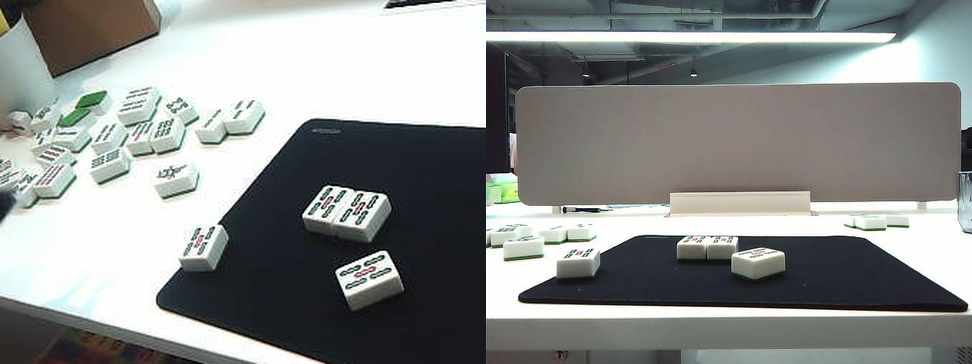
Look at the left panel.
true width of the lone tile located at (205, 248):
0.036 m
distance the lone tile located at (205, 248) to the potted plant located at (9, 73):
0.604 m
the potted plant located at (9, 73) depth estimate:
1.012 m
